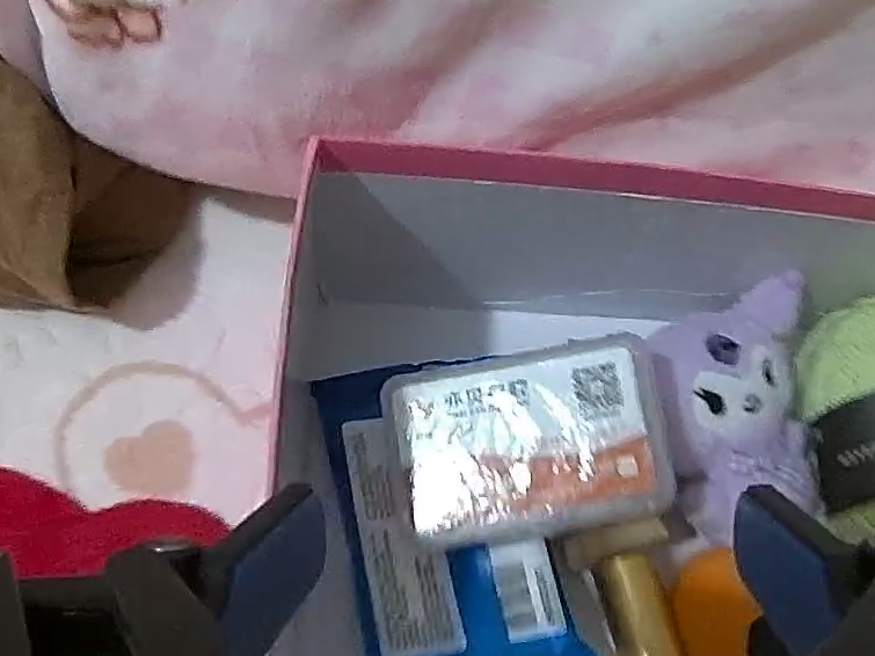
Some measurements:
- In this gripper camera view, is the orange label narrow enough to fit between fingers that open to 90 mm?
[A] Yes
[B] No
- A
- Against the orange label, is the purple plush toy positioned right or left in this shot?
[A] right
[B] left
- A
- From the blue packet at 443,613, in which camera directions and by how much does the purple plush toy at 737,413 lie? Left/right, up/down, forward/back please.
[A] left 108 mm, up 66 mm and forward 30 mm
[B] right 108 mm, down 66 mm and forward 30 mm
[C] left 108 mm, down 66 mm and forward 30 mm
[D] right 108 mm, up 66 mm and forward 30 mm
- D
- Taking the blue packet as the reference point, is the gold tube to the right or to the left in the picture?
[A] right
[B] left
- A
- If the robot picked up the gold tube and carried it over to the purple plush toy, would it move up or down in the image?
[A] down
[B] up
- B
